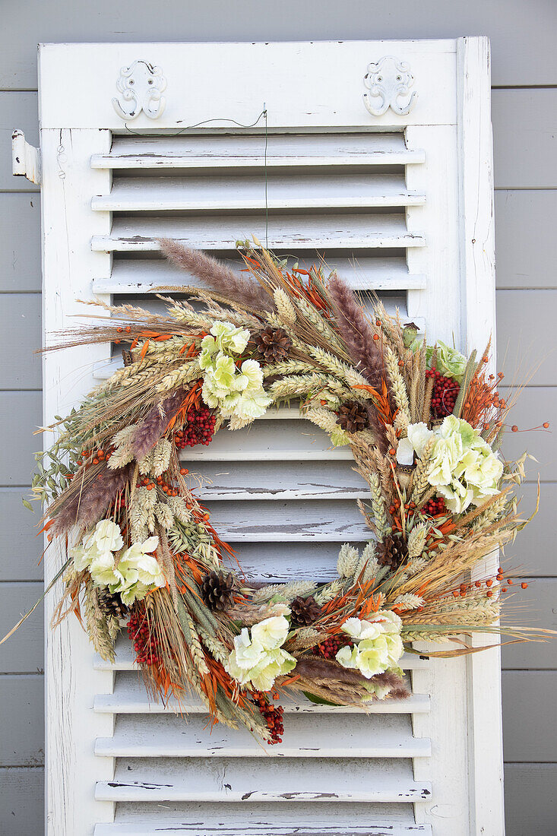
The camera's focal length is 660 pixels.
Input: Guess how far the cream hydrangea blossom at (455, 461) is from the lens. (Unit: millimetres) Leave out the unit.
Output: 599
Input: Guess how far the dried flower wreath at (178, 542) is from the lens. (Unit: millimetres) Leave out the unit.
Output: 634
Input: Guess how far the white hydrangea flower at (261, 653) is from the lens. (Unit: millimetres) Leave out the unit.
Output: 585
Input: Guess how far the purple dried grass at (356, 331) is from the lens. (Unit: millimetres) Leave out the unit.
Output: 625
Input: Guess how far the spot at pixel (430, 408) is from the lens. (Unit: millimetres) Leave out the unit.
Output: 653
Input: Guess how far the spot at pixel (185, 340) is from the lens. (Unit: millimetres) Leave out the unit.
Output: 634
